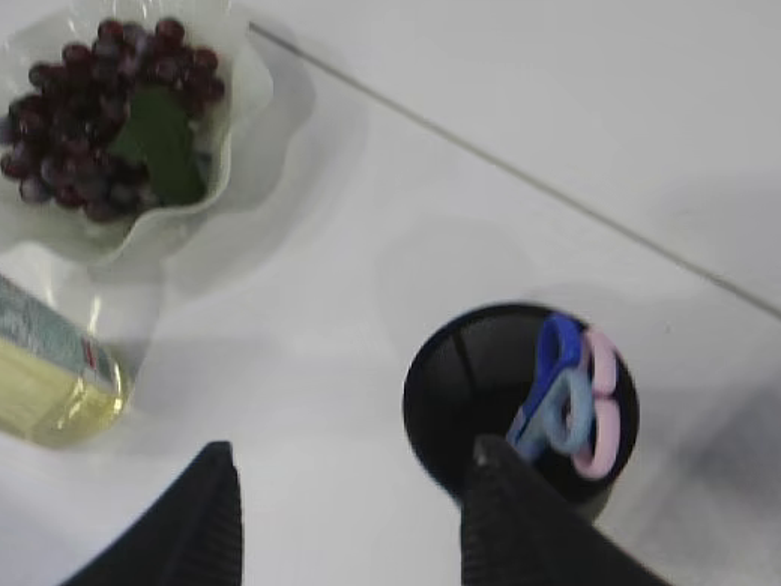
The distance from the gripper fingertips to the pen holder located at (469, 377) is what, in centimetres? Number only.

22.0

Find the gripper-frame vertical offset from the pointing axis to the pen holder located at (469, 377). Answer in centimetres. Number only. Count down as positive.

9.5

